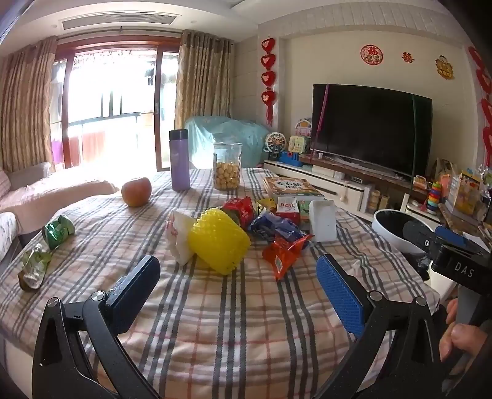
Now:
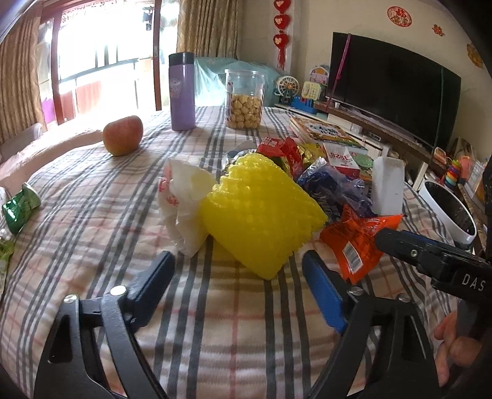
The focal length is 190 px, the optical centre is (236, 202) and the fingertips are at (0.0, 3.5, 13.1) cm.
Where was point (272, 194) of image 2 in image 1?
[221, 228]
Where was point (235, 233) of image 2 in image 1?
[204, 247]
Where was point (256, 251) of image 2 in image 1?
[214, 255]
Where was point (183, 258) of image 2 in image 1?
[179, 265]
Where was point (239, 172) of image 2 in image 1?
[205, 217]
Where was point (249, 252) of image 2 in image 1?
[212, 259]
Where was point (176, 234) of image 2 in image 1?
[175, 253]
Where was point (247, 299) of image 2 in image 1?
[212, 285]
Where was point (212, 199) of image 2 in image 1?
[193, 230]
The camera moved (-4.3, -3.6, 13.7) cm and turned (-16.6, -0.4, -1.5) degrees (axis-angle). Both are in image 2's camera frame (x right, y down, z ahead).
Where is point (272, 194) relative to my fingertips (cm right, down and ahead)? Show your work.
In image 1: (221, 228)
Lens distortion: small
With the camera's turn undone = (221, 228) rotated by (16.6, 0.4, 1.5) degrees = (222, 172)
Shift in x = 222 - 272 = -50 px
Pixels from centre = 222 - 236 = -14 px
Depth = (focal length * move right - pixels from centre * move ahead) / shift = (190 * (-4.3) - (-14) * 13.7) / (-50) = (-817 - (-191.8)) / (-50) = -625.2 / (-50) = 12.5 cm
Right of the camera = (x - centre x) * depth / focal length = (272 - 236) * 12.5 / 190 = 2.4 cm
Down from the camera = (y - centre y) * depth / focal length = (194 - 202) * 12.5 / 190 = -0.5 cm
From the fingertips = (right, down, depth) - fingertips = (2.4, -0.5, 12.5) - (0.0, 3.5, 13.1) = (2.4, -4.0, -0.6) cm
Is that point where the fingertips would close? no
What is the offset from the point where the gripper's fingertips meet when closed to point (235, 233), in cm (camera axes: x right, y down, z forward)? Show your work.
In image 1: (204, 247)
Lens distortion: too large to triangulate
Depth by eye ≈ 12.6 cm
Right of the camera = (x - centre x) * depth / focal length = (235 - 236) * 12.6 / 190 = -0.1 cm
Down from the camera = (y - centre y) * depth / focal length = (233 - 202) * 12.6 / 190 = 2.1 cm
From the fingertips = (right, down, depth) - fingertips = (-0.1, 2.1, 12.6) - (0.0, 3.5, 13.1) = (-0.1, -1.4, -0.5) cm
Is that point where the fingertips would close? maybe
